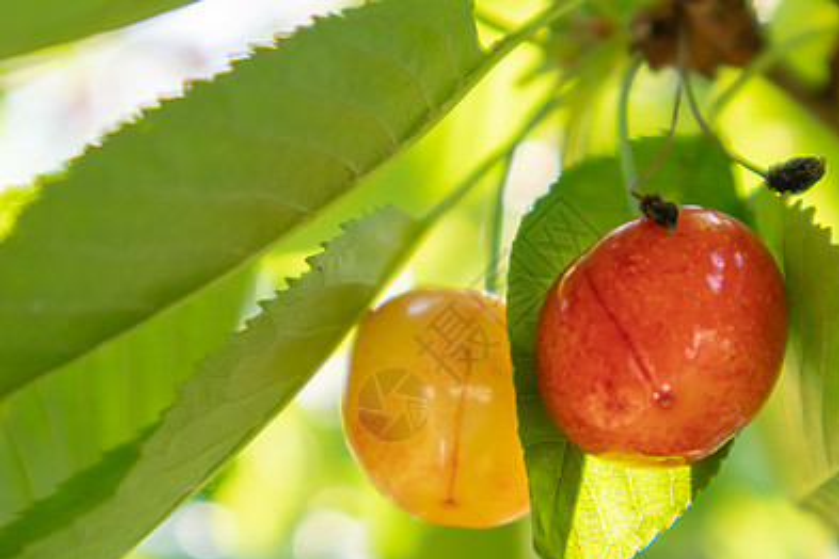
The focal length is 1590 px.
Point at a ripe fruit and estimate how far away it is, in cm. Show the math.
Position in the image: (662, 340)
Endpoints: (566, 436), (758, 242)
Apparent size = sqrt((758 - 566)^2 + (436 - 242)^2) = 273 px
Real size: about 2.2 cm
Depth = focal length * real size / apparent size = 1590 * 2.2 / 273 = 12.8 cm
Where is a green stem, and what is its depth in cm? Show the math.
Position in the image: (626, 124)
Endpoints: (628, 205), (632, 56)
Apparent size = sqrt((632 - 628)^2 + (205 - 56)^2) = 149 px
Real size: about 1.5 cm
Depth = focal length * real size / apparent size = 1590 * 1.5 / 149 = 16.0 cm
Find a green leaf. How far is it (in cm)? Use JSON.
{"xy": [556, 468], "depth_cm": 13.8}
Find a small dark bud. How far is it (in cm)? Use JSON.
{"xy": [795, 176], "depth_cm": 13.4}
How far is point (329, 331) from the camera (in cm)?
14.3
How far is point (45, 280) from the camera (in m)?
0.127
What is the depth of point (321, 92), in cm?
13.0
